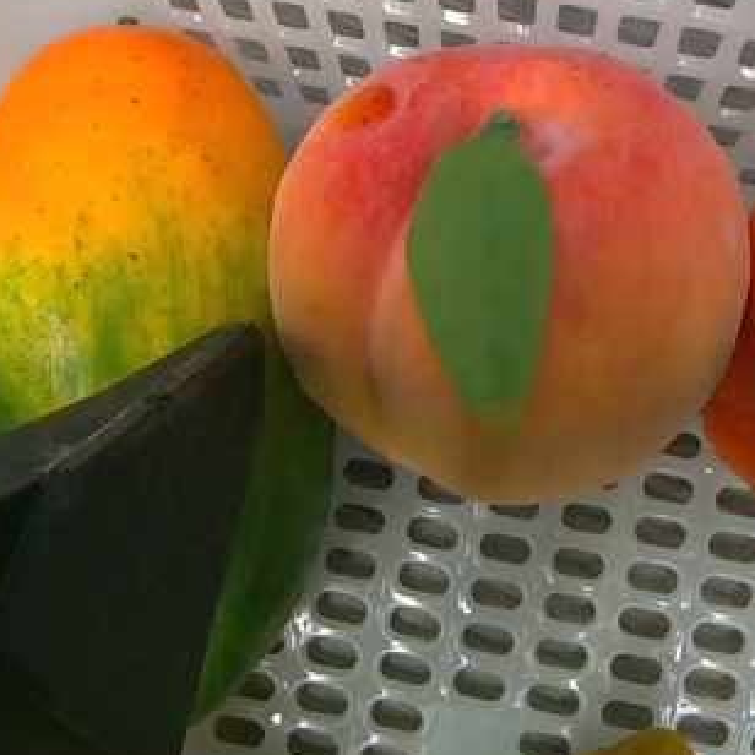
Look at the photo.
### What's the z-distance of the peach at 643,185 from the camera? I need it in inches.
About 4.9 inches

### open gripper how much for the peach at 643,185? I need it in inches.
About 2.7 inches

